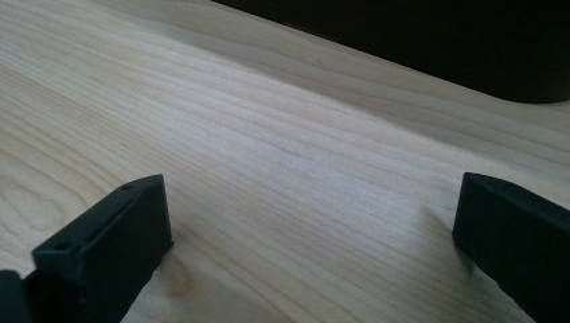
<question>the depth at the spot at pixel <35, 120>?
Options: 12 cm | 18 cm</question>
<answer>12 cm</answer>
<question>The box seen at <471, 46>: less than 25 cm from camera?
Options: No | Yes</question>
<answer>Yes</answer>
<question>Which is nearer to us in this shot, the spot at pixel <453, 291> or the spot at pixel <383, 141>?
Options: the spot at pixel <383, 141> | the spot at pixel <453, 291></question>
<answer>the spot at pixel <453, 291></answer>
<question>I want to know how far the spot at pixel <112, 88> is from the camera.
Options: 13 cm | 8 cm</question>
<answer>13 cm</answer>
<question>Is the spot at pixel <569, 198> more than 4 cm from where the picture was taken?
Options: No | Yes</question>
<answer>Yes</answer>
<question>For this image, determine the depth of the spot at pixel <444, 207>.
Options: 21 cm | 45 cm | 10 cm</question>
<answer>10 cm</answer>
